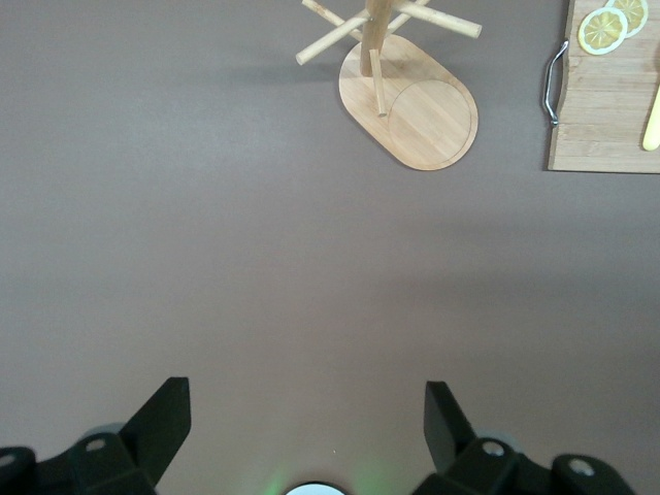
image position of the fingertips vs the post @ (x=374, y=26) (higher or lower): lower
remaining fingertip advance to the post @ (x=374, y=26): 23.3 centimetres
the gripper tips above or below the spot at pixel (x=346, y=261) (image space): below
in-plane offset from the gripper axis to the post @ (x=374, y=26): 4.9 centimetres right; 25.5 centimetres up
